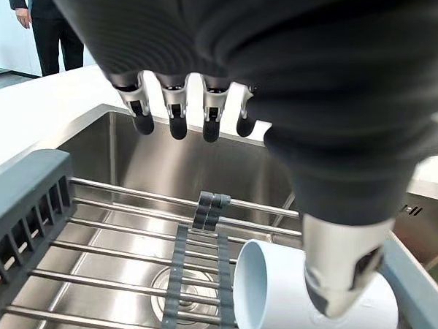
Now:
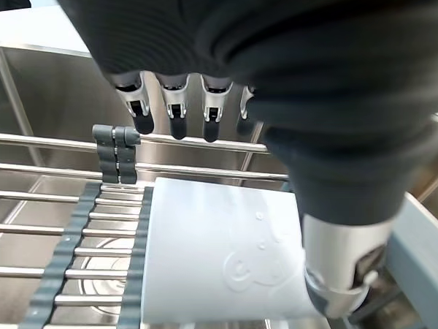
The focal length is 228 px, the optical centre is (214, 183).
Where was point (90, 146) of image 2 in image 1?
[188, 203]
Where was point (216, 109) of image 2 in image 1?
on the gripper
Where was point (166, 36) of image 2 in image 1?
on the gripper
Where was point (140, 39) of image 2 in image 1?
on the gripper
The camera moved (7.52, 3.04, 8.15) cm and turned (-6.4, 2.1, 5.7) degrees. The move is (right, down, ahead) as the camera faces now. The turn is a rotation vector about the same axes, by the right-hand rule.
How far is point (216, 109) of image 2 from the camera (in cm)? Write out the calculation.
In image 1: it moves with the camera, so can't triangulate
Estimated depth ≈ 15.8 cm
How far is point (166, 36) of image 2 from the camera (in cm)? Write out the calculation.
In image 1: it moves with the camera, so can't triangulate
Estimated depth ≈ 6.2 cm
